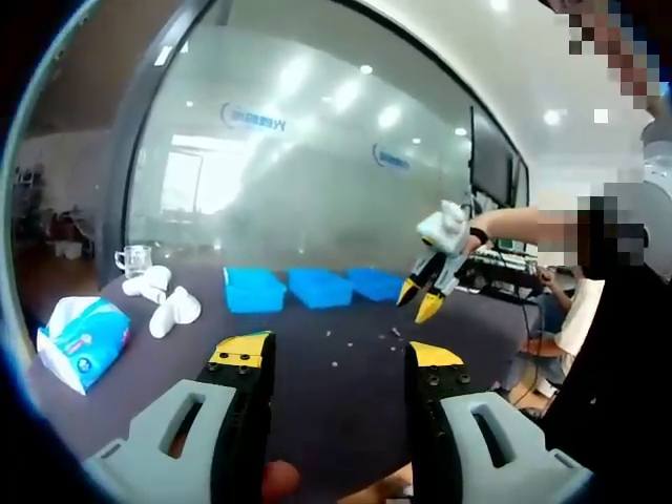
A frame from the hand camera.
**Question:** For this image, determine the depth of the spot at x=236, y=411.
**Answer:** 4.5 centimetres

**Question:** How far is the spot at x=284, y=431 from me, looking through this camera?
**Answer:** 14.3 centimetres

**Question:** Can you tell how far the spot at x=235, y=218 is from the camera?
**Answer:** 67.2 centimetres

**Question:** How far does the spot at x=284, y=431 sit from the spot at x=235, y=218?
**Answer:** 65.7 centimetres

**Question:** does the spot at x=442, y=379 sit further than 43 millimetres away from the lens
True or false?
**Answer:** true

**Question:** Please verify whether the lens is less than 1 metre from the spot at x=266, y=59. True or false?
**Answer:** true

